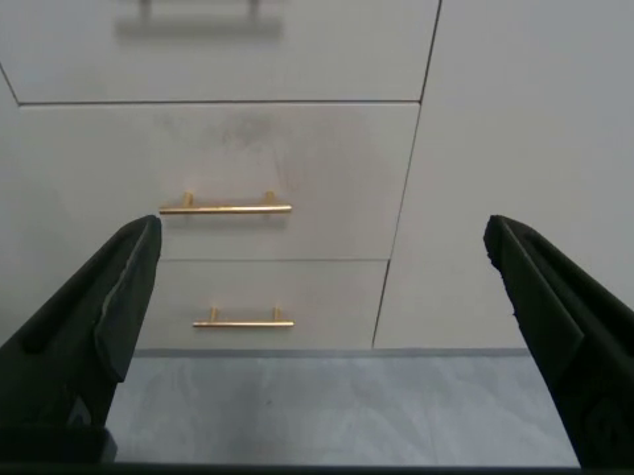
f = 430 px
Checking: how far is the surface at (410, 96) from my camera right now, in inches?
=> 15 inches
closer to camera: the surface at (370, 227) or the surface at (551, 20)?
=> the surface at (551, 20)
What is the depth value of the surface at (476, 98), in inches?
=> 15 inches
